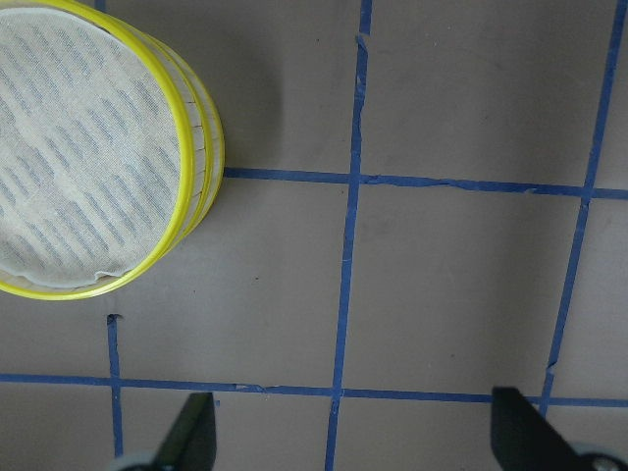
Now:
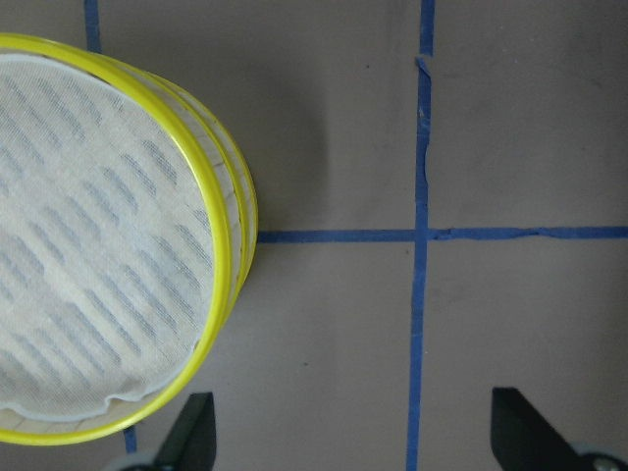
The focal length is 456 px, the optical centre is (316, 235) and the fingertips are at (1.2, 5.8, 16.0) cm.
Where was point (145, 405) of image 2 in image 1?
[123, 277]
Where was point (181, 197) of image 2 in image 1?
[160, 125]
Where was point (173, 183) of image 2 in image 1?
[154, 114]
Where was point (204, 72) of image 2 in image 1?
[188, 34]
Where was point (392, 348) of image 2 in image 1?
[327, 270]
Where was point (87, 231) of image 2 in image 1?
[88, 146]
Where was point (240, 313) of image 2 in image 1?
[207, 232]
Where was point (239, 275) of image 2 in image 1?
[202, 192]
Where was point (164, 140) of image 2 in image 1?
[150, 80]
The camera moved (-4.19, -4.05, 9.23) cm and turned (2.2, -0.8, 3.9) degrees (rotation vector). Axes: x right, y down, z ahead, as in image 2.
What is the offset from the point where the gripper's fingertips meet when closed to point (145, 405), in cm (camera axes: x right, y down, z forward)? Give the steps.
Same point in image 1: (123, 277)
Lens distortion: small
With the camera's turn undone = (123, 277) rotated by (-2.2, 0.8, -3.9) degrees = (133, 307)
Shift in y = 307 - 405 = -98 px
Pixels from centre = 307 - 235 = 72 px
Depth = (focal length * move down - pixels from centre * move ahead) / shift = (456 * (-4.05) - 72 * 9.23) / (-98) = (-1846.8 - 664.56) / (-98) = -2511.36 / (-98) = 25.6 cm
Right of the camera = (x - centre x) * depth / focal length = (145 - 316) * 25.6 / 456 = -9.6 cm
Down from the camera = (y - centre y) * depth / focal length = (405 - 235) * 25.6 / 456 = 9.5 cm
Offset = (right, down, depth) - fingertips = (-9.6, 9.5, 25.6) - (1.2, 5.8, 16.0) = (-10.8, 3.7, 9.6) cm
Between the fingers? no
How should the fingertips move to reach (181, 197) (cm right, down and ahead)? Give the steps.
Same point in image 1: (160, 125)
Lens distortion: small
With the camera's turn undone = (160, 125) rotated by (-2.2, 0.8, -3.9) degrees = (162, 154)
Shift in y = 154 - 197 = -43 px
Pixels from centre = 154 - 235 = -81 px
Depth = (focal length * move down - pixels from centre * move ahead) / shift = (456 * (-4.05) - (-81) * 9.23) / (-43) = (-1846.8 - (-747.63)) / (-43) = -1099.17 / (-43) = 25.6 cm
Right of the camera = (x - centre x) * depth / focal length = (181 - 316) * 25.6 / 456 = -7.6 cm
Down from the camera = (y - centre y) * depth / focal length = (197 - 235) * 25.6 / 456 = -2.1 cm
Offset = (right, down, depth) - fingertips = (-7.6, -2.1, 25.6) - (1.2, 5.8, 16.0) = (-8.8, -7.9, 9.6) cm
Between the fingers? no
